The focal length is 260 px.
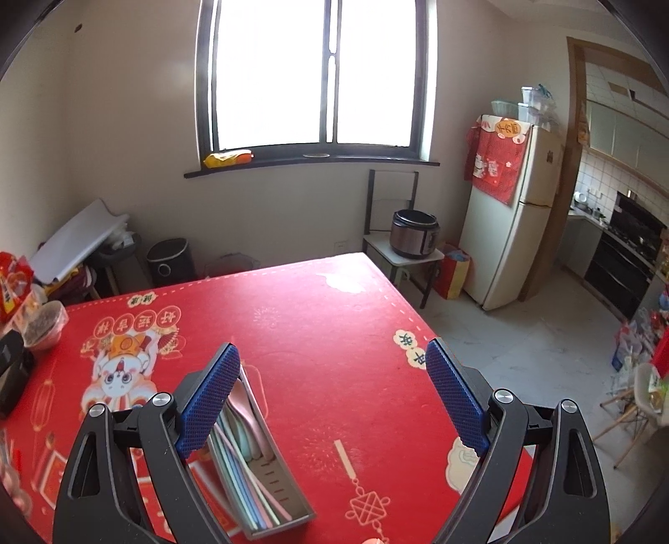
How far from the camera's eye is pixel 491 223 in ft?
4.823

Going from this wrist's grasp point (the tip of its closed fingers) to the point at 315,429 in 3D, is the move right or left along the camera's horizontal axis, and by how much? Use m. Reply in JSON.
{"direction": "left", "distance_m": 0.024}

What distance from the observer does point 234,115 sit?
1122 mm

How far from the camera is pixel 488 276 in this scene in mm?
1568

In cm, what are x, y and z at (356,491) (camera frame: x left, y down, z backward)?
(-3.7, 30.3, -27.4)

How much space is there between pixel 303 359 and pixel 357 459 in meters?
0.221

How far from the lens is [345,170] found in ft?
4.530

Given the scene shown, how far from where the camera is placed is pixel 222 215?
4.192 ft

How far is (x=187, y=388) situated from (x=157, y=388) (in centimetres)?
45.3

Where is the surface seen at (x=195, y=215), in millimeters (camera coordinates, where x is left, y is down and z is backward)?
(717, -331, -1216)

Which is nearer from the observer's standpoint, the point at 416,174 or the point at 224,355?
the point at 224,355

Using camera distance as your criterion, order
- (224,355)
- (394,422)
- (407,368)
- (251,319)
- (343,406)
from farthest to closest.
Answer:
(251,319), (407,368), (343,406), (394,422), (224,355)

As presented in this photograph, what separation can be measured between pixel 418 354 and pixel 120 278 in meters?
1.475

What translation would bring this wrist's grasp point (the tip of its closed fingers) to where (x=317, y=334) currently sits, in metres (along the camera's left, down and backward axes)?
(0.027, 0.082, -0.407)

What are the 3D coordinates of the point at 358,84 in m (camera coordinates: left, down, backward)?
(-0.173, -1.168, -1.235)

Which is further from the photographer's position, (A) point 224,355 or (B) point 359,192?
(B) point 359,192

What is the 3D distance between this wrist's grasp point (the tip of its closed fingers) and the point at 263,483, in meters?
0.313

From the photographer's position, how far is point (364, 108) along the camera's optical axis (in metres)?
1.343

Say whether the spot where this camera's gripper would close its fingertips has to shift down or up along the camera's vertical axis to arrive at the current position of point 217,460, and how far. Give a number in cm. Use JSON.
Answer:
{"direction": "down", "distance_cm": 21.8}

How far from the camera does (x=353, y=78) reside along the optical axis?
120.4 centimetres

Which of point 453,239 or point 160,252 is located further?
point 453,239

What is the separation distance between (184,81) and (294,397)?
4.538ft

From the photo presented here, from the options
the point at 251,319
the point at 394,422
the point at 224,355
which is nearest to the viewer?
the point at 224,355

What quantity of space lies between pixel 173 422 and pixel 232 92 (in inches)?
58.95

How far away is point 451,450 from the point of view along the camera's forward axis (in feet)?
1.036

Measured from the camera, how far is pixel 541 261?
1.561m

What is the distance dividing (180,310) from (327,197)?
1.085 m
